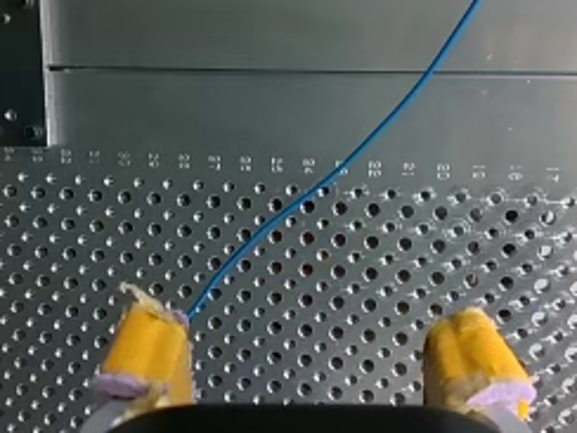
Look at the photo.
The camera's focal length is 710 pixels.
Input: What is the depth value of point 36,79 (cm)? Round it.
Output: 45 centimetres.
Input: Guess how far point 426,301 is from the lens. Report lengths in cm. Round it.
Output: 43 centimetres.
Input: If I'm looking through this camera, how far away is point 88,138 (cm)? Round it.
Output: 46 centimetres.
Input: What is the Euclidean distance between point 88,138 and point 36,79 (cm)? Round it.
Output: 5 centimetres.
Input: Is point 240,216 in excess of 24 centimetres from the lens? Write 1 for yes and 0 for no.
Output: 1
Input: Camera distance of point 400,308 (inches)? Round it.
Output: 17 inches.
